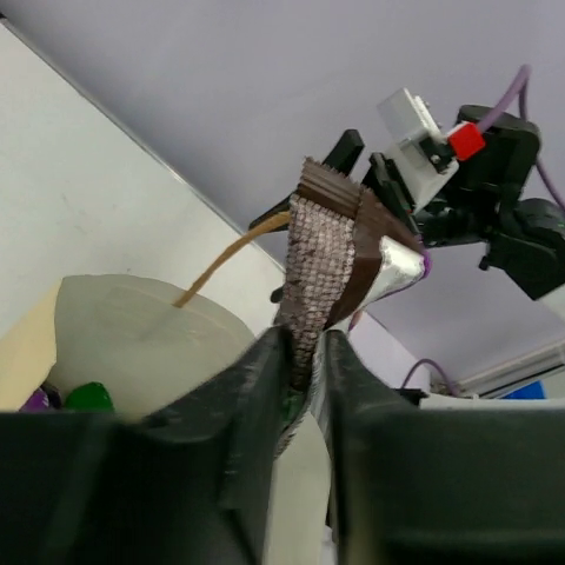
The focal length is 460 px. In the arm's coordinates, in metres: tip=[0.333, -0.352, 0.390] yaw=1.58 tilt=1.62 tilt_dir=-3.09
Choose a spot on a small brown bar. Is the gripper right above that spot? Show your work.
Small brown bar: pixel (327, 253)
Where the gripper would land: (304, 338)
Gap right in the picture ≈ -0.011 m (measured in the arm's xy plane; from this camera angle, the point appears right of the landing spot)
Gap up in the picture ≈ 0.014 m
Picture right, in the arm's axes = (cos(yaw), sin(yaw)) = (cos(1.58), sin(1.58)) = (-0.009, 1.000)
Picture up, in the arm's axes = (-sin(yaw), cos(yaw)) = (-1.000, -0.009)
Move = gap right × picture right + gap up × picture up = -0.011 × (-0.009, 1.000) + 0.014 × (-1.000, -0.009) = (-0.014, -0.011) m
New position = tip + move = (0.333, -0.352) + (-0.014, -0.011) = (0.319, -0.363) m
Distance to move = √((-0.014)² + (-0.011)²) = 0.018 m
Lined up (within 0.02 m)? 0.018 < 0.02, so yes
